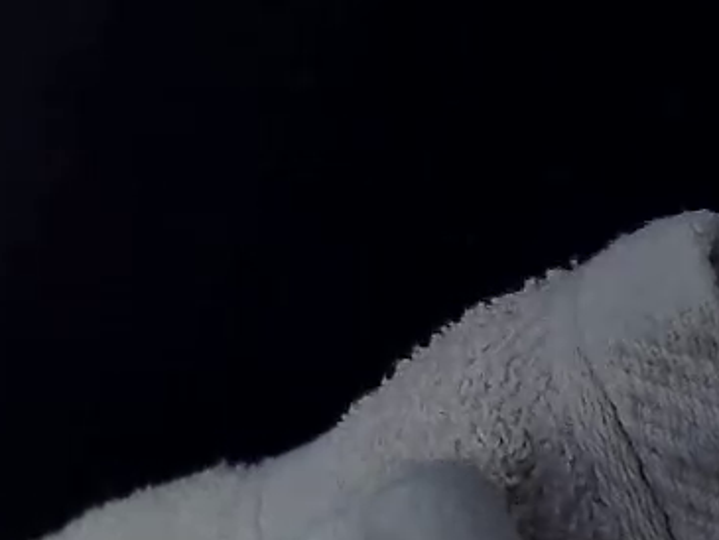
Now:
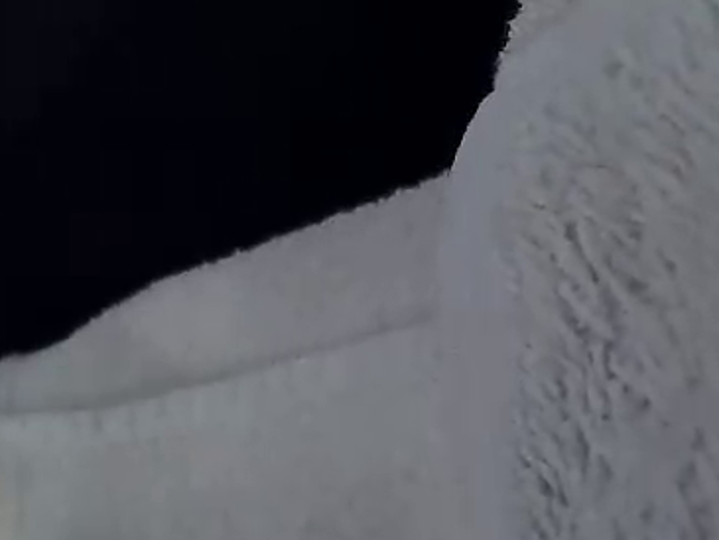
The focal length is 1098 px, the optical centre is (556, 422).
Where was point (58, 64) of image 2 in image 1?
out of view
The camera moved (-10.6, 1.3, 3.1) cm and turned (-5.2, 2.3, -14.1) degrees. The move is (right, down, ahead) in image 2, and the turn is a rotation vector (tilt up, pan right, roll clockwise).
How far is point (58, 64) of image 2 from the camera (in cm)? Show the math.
Same point in image 1: out of view, so can't triangulate
Depth ≈ 33.5 cm
